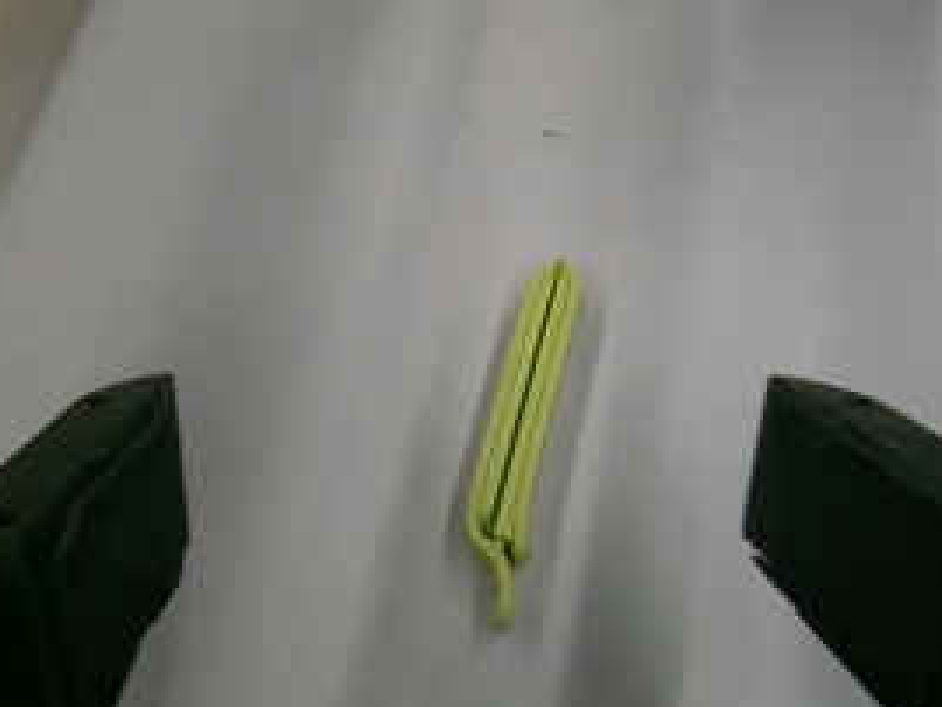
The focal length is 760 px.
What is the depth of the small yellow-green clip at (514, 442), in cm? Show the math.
Actual size: about 6.0 cm
Edge pixels: (487, 569), (552, 264)
Apparent size = sqrt((552 - 487)^2 + (569 - 264)^2) = 312 px
Distance = focal length * actual size / apparent size = 760 * 6.0 / 312 = 14.6 cm
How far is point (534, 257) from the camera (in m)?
0.16
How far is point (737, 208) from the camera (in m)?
0.16
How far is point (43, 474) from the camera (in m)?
0.08
